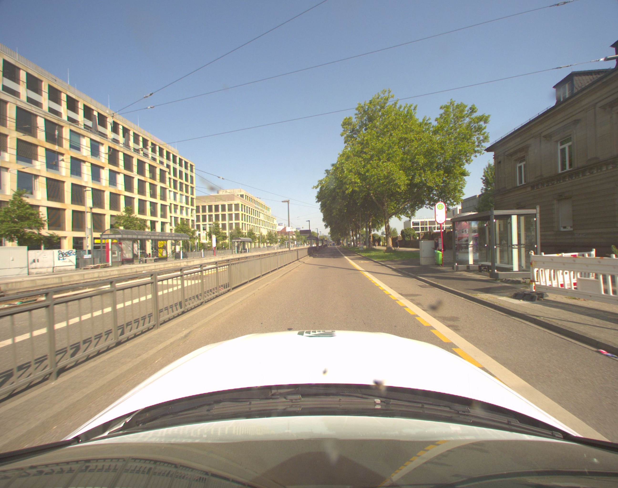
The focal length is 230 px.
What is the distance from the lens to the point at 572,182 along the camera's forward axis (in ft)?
47.7

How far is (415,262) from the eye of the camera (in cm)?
1607

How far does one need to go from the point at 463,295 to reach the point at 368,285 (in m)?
3.12

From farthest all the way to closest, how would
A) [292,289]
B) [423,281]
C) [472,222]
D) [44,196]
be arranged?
[44,196] → [472,222] → [423,281] → [292,289]

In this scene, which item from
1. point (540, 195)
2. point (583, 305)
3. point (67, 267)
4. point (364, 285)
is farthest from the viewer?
point (540, 195)

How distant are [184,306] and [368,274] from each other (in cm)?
906

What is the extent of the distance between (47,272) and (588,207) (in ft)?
109

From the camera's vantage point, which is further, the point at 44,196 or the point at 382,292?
the point at 44,196

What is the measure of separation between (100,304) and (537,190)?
25136mm

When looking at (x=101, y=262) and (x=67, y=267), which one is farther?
(x=101, y=262)

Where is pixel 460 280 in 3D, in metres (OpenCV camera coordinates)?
(5.61, 1.41, 8.82)

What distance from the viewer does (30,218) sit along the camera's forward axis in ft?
75.9

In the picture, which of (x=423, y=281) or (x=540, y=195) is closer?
(x=423, y=281)

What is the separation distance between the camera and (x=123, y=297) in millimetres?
6522

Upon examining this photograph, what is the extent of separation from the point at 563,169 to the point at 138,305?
83.4 feet

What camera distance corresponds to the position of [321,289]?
8.01m

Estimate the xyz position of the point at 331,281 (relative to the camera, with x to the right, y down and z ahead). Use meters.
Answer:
(0.75, 1.62, 9.70)

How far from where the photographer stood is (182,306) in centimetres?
532

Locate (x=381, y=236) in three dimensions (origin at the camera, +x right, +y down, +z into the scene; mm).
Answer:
(22072, -1977, 74755)

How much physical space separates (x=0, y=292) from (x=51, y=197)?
102 ft

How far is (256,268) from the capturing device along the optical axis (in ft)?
29.6

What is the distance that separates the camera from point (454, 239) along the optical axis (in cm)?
1077

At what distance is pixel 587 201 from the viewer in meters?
13.8
